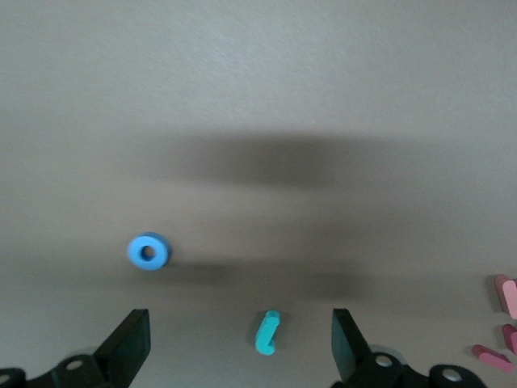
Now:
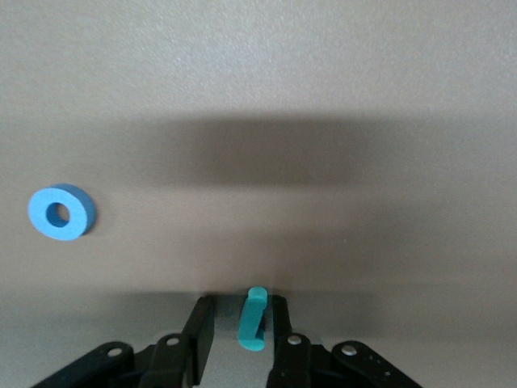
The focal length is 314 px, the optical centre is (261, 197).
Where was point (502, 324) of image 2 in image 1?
[440, 349]
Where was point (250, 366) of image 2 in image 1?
[261, 366]
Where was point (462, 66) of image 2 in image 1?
[418, 182]
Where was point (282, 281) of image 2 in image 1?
[290, 307]
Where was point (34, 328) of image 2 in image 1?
[111, 326]
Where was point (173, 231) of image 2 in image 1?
[220, 268]
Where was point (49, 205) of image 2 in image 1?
[141, 248]
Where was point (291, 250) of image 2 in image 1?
[298, 287]
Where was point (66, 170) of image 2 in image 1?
[154, 223]
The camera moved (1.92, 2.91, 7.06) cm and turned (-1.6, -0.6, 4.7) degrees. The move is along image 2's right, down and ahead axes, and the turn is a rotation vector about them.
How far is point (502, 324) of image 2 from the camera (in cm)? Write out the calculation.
Match in image 1: (440, 349)
Lens distortion: small
With the camera's turn undone = (440, 349) rotated by (1.6, 0.6, -4.7) degrees = (454, 324)
Disparity in x = 454 − 502 = -48 px
Pixels from centre = 454 − 261 = 193 px
Depth = (focal length × move right − pixels from centre × move ahead) / disparity = (314 × 1.92 − 193 × 7.06) / (-48) = (602.88 − 1362.58) / (-48) = -759.7 / (-48) = 15.8 cm
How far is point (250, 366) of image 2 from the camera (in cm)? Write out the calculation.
Match in image 1: (261, 366)
Lens distortion: small
With the camera's turn undone = (261, 366) rotated by (1.6, 0.6, -4.7) degrees = (278, 354)
Disparity in x = 278 − 250 = 28 px
Pixels from centre = 278 − 261 = 17 px
Depth = (focal length × move right − pixels from centre × move ahead) / disparity = (314 × 1.92 − 17 × 7.06) / 28 = (602.88 − 120.02) / 28 = 482.86 / 28 = 17.2 cm
